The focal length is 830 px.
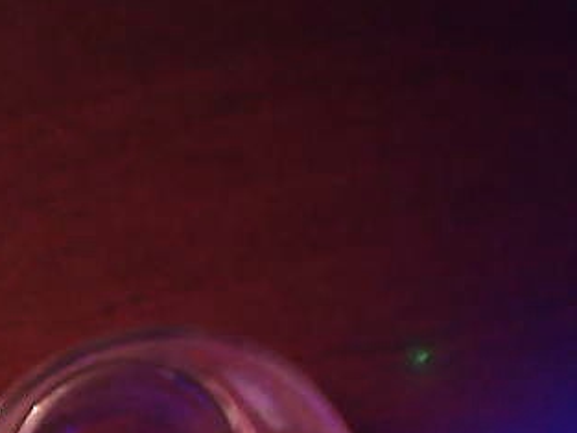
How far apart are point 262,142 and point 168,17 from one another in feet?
0.151

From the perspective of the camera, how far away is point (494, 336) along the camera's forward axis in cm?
28.3

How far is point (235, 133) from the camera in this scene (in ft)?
0.866

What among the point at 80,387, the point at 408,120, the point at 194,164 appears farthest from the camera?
the point at 408,120

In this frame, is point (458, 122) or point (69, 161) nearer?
point (69, 161)

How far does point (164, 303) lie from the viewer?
0.250m

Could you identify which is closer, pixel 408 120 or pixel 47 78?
pixel 47 78

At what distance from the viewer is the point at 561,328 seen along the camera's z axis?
0.291 m

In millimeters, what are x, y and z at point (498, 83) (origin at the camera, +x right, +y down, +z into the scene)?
(74, -47, 296)

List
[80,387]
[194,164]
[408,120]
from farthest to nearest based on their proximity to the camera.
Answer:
[408,120] > [194,164] > [80,387]

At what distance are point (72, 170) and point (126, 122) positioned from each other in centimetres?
2.1

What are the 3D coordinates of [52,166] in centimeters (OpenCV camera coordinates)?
(-6.7, -1.4, 24.6)

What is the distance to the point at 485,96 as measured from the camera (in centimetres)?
29.4

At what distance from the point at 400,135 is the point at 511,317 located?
74mm

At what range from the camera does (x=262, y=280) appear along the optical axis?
0.260 m

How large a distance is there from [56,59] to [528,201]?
16.2 centimetres

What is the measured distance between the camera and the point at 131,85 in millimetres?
256

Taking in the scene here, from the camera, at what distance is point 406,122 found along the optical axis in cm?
28.3

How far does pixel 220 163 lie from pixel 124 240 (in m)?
0.038

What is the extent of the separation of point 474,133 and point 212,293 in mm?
108

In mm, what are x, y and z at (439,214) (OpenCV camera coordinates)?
(51, -1, 282)

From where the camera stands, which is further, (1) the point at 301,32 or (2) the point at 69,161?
(1) the point at 301,32

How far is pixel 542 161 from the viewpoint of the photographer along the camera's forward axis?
0.977ft
